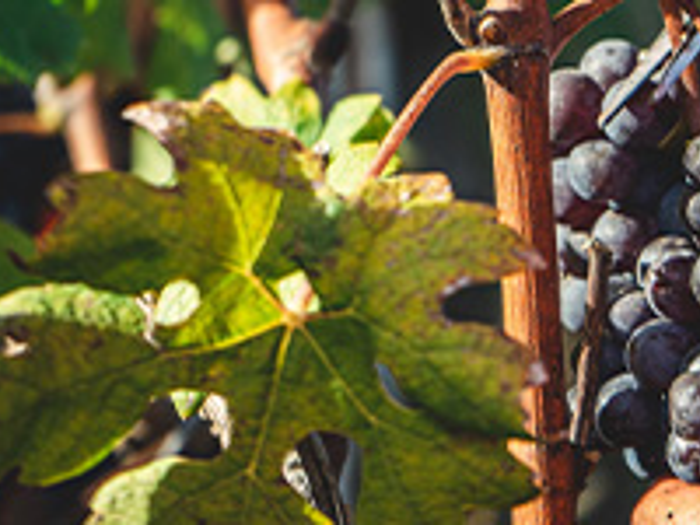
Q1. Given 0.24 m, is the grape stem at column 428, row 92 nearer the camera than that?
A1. Nope.

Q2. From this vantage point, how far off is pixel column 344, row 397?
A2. It's roughly 38.0 cm from the lens.

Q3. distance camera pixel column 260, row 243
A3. About 38.0 cm.

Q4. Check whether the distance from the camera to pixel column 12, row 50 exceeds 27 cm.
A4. Yep.

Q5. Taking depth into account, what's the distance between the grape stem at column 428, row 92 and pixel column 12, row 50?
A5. Best guess: 20.2 cm.

